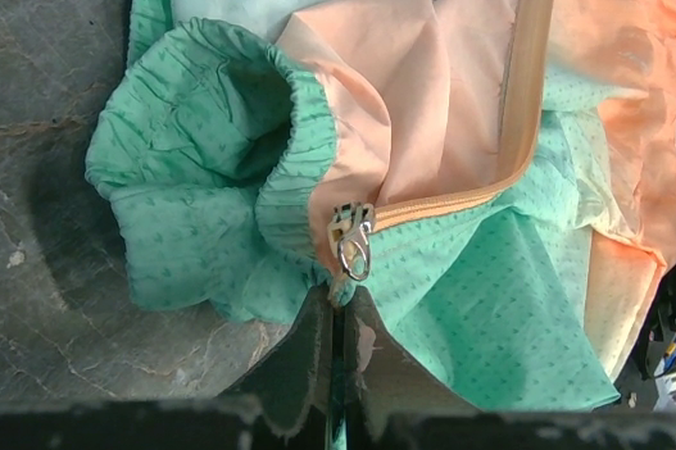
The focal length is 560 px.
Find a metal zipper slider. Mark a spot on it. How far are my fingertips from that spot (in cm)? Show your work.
Where the fingertips would meet: at (340, 298), depth: about 14.9 cm
Metal zipper slider: at (352, 225), depth: about 13.6 cm
Forward = object depth - fingertip depth = 13.6 - 14.9 = -1.3 cm
Right of the fingertips: about 0.3 cm
Down from the fingertips: about -2.0 cm
Total distance = sqrt(forward^2 + right^2 + down^2) = sqrt((-1.3)^2 + 0.3^2 + (-2.0)^2) = 2.4 cm
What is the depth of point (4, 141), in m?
0.144
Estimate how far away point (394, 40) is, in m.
0.233
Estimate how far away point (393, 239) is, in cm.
18.8
